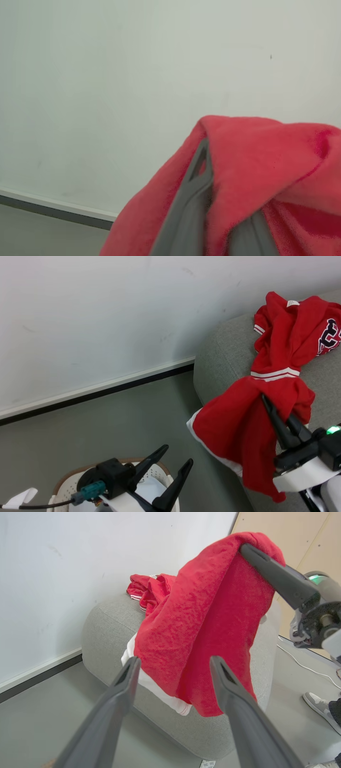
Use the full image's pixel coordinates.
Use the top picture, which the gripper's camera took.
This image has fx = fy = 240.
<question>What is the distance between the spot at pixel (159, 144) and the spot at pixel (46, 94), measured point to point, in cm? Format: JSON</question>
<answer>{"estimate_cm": 34}</answer>
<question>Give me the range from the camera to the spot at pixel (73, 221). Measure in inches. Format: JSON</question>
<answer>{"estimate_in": 33}</answer>
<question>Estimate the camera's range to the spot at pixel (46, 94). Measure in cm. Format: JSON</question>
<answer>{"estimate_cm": 71}</answer>
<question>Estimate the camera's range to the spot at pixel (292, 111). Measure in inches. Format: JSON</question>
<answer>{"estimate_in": 20}</answer>
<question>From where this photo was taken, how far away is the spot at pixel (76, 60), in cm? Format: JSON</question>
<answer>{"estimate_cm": 65}</answer>
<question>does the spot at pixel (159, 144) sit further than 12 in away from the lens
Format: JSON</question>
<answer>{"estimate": true}</answer>
